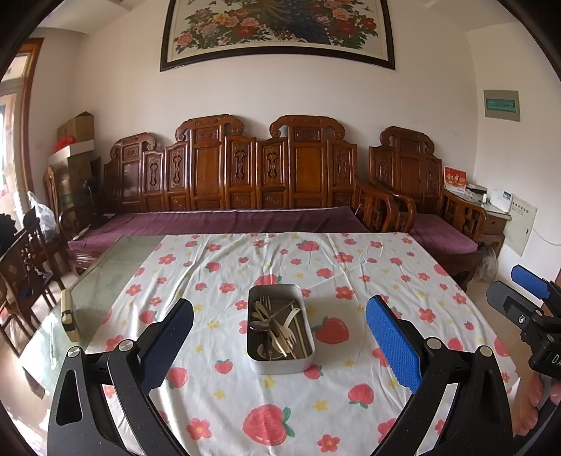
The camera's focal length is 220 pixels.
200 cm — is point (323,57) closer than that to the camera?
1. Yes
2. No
1
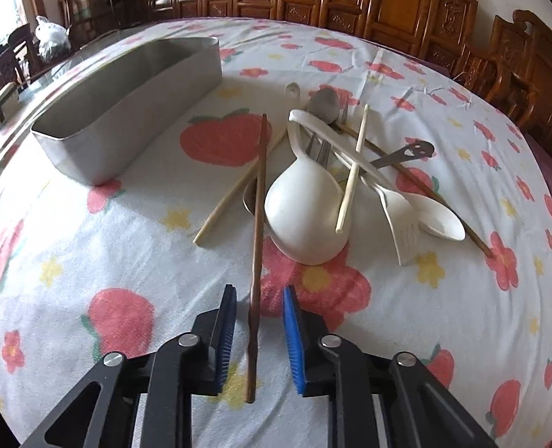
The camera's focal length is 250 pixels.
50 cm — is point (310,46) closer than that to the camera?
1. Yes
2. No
1
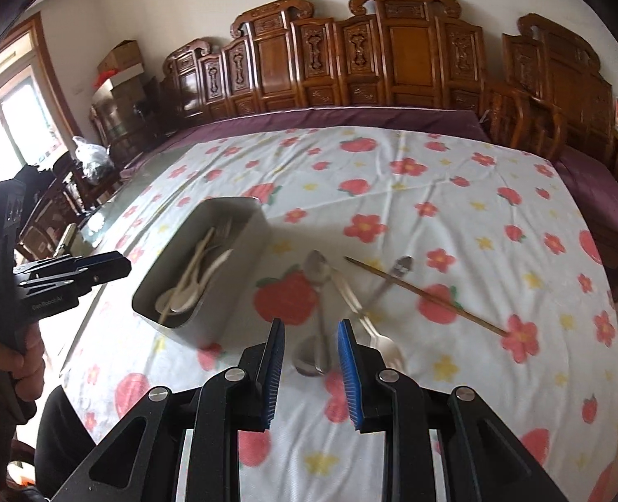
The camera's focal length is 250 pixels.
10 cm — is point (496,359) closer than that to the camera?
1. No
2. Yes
1
